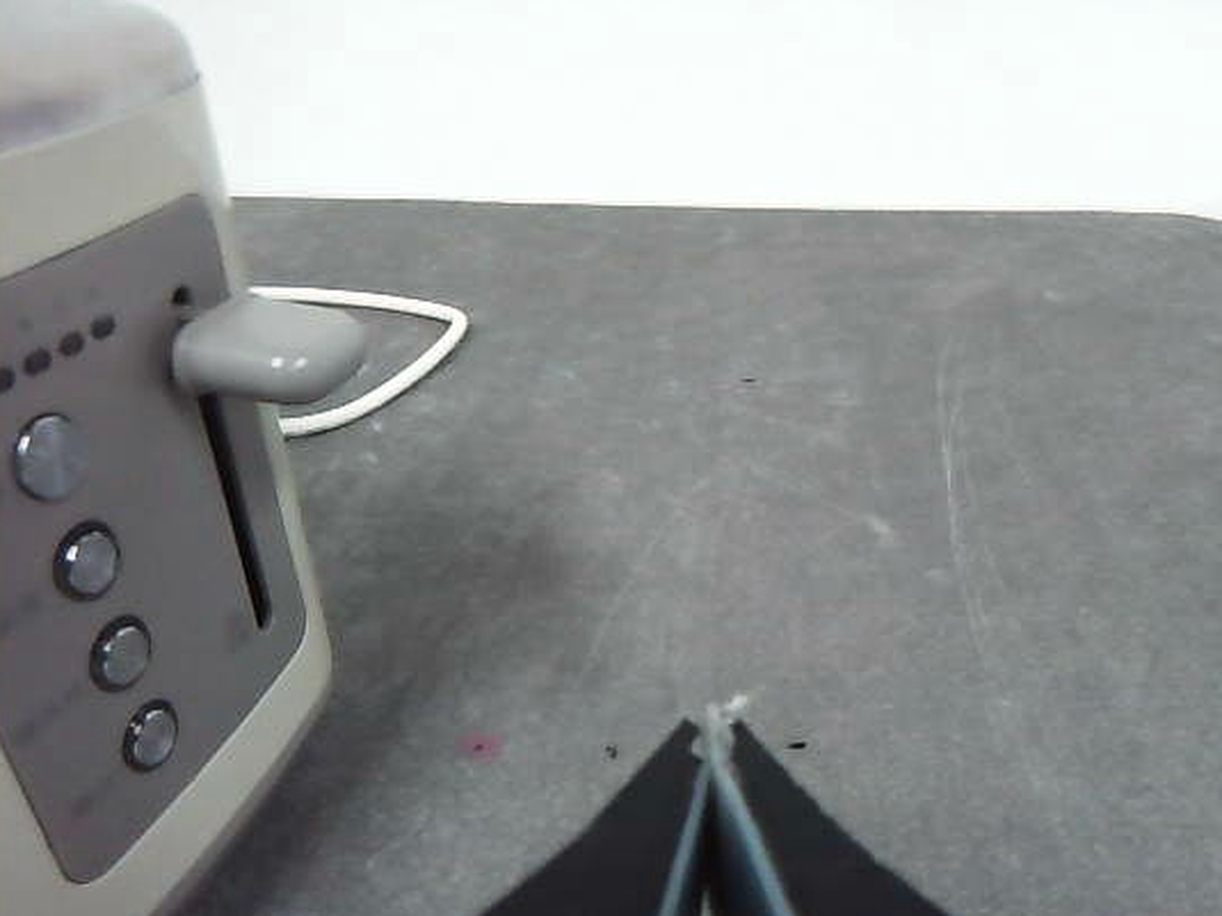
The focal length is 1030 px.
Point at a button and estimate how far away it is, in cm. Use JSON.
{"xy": [53, 453], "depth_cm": 17.0}
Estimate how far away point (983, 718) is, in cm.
30.9
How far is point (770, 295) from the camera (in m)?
0.59
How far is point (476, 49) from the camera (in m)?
0.68
